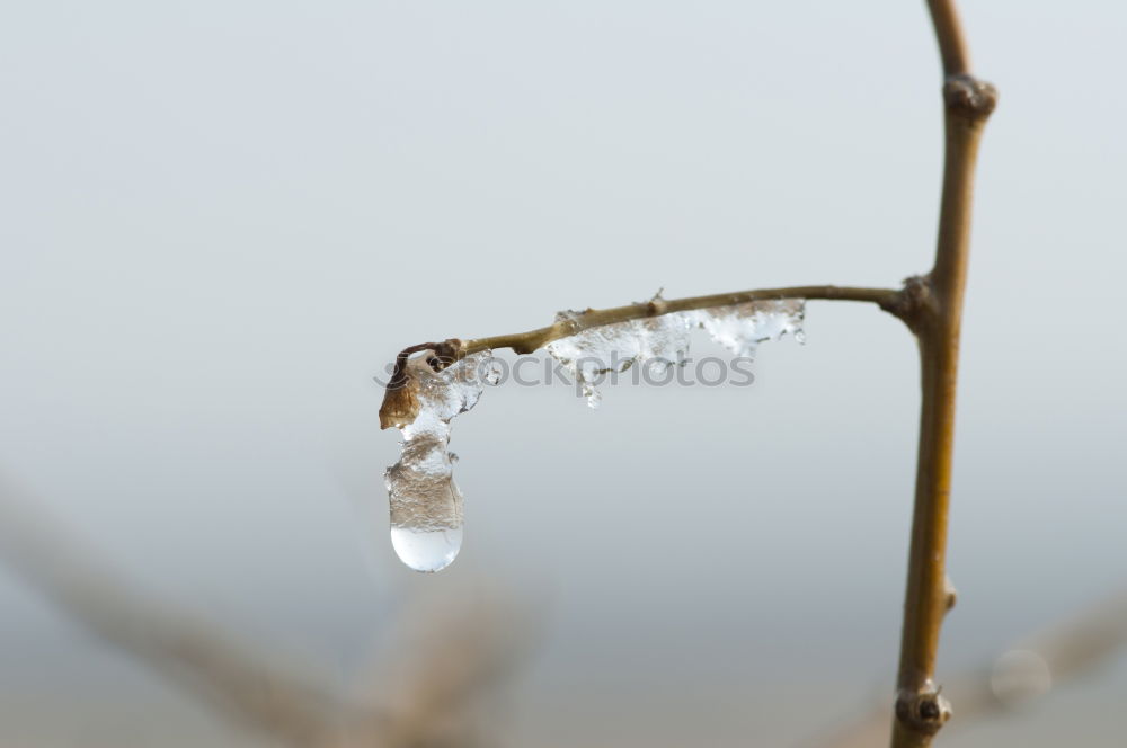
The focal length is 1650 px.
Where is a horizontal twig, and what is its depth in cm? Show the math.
Position in the image: (671, 306)
Opposite edges: (458, 347), (894, 290)
Size in the image = √((894 - 458)² + (347 - 290)²) = 440 px
Real size ≈ 2.9 cm
Distance from the camera = focal length · real size / size in the image = 1650 · 2.9 / 440 = 10.9 cm
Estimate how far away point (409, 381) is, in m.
0.115
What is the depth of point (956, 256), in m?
0.107
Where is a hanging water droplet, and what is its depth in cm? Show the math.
Position in the image: (432, 464)
Opposite edges: (416, 570), (452, 365)
Size in the image = √((452 - 416)² + (570 - 365)²) = 208 px
Real size ≈ 1.6 cm
Distance from the camera = focal length · real size / size in the image = 1650 · 1.6 / 208 = 12.7 cm
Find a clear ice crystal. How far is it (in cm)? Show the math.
Position in the image: (671, 339)
Opposite edges: (553, 357), (804, 314)
Size in the image = √((804 - 553)² + (357 - 314)²) = 255 px
Real size ≈ 1.8 cm
Distance from the camera = focal length · real size / size in the image = 1650 · 1.8 / 255 = 11.6 cm
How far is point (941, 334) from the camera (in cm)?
10.7
